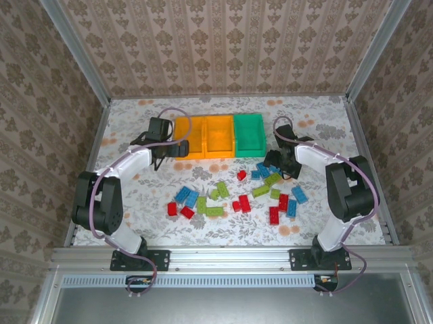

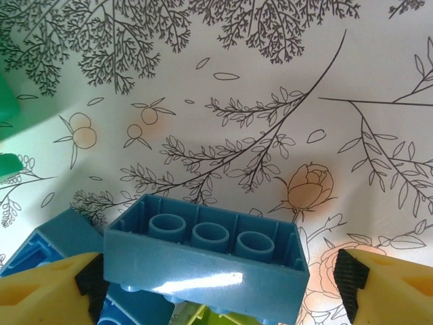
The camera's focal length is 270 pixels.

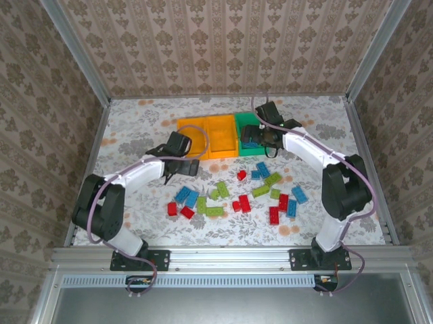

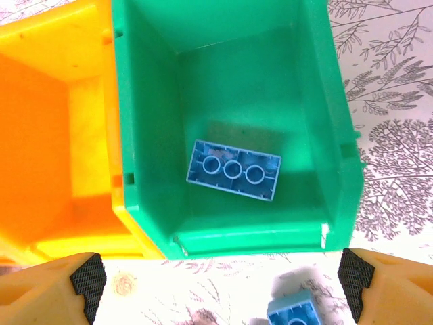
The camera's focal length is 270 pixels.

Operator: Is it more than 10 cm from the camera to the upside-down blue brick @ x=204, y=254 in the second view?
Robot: No.
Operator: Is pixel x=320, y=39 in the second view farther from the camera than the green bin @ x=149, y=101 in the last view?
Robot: No.
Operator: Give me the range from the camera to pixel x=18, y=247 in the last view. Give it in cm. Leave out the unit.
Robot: 19.5
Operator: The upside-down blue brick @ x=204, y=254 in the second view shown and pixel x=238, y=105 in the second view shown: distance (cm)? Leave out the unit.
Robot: 5.3
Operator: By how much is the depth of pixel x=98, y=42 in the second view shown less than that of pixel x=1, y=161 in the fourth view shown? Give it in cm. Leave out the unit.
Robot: 8.7
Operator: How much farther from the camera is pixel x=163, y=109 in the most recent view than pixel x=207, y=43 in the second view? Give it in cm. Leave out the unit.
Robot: 9.8
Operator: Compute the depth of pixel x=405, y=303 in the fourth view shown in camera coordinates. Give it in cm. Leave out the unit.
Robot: 6.3
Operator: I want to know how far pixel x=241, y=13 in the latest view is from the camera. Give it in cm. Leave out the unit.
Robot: 20.5
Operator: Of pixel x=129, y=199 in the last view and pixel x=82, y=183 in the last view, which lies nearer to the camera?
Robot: pixel x=129, y=199 in the last view
